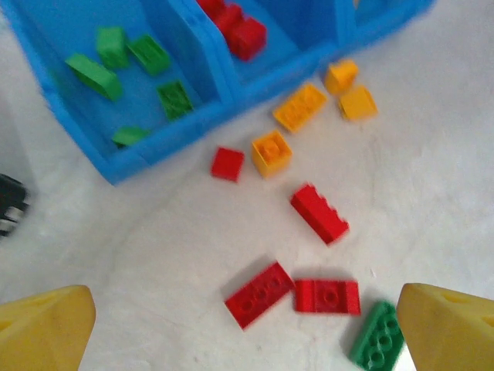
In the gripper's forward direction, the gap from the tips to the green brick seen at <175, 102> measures 29.5 centimetres.
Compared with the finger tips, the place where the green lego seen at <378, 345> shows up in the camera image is lower.
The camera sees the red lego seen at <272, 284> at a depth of 28.9 centimetres.
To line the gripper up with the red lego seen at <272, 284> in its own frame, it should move 2.8 centimetres to the right and 13.8 centimetres down.
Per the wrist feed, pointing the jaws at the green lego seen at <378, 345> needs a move down.
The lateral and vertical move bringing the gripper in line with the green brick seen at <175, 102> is 7.9 centimetres to the left and 0.5 centimetres up.
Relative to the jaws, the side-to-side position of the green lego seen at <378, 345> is 12.2 centimetres to the right.
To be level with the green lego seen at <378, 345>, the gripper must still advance 11.2 centimetres.
